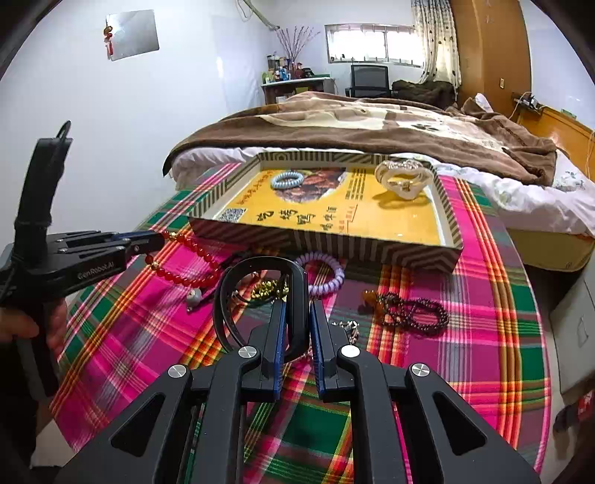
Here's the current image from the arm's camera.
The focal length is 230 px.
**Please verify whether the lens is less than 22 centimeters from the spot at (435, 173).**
no

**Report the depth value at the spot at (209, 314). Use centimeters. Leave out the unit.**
20.2

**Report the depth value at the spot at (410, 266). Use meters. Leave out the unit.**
0.210

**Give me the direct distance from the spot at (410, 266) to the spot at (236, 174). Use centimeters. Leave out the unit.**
30.7

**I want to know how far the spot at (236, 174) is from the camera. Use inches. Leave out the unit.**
14.5

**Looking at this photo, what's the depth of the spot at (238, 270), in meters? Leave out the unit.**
0.136

